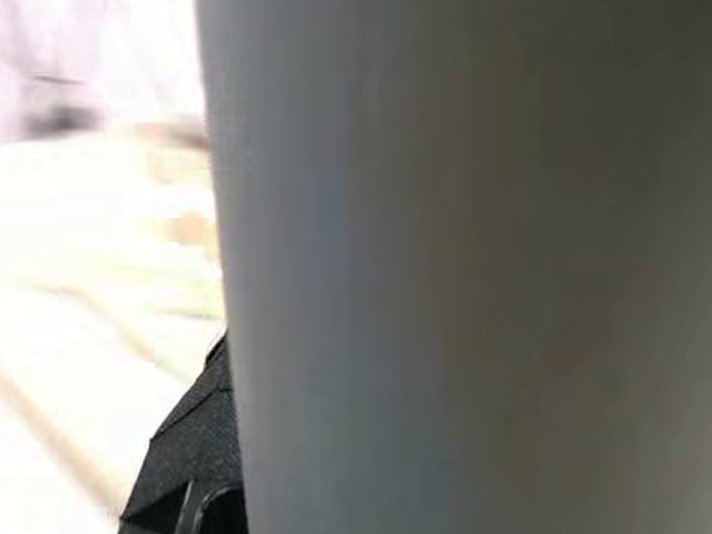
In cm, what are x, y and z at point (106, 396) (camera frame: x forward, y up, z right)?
(27.1, -5.8, -11.2)

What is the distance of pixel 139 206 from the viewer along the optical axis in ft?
1.286

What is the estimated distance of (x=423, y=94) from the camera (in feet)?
0.128

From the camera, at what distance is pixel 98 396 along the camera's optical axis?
0.886ft

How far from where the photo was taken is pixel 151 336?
30.4cm

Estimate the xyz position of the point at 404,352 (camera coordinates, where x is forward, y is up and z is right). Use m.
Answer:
(0.048, -0.007, 0.004)

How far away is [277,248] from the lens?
49 mm

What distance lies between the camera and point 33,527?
223 mm

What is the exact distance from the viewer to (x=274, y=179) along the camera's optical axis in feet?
0.155

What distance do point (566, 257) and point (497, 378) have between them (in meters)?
0.011

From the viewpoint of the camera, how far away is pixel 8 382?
269 mm

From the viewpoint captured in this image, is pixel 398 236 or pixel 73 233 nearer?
pixel 398 236

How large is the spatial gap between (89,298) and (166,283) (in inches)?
1.57

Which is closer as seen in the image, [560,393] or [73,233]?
[560,393]

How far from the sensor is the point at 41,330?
0.296m

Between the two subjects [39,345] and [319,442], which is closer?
[319,442]

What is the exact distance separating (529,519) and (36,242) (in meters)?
0.362

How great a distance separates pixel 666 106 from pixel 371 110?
1.9 cm

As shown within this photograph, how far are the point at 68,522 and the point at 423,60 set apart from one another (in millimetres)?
243

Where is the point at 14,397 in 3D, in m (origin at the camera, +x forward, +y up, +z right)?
(0.262, -0.057, -0.149)
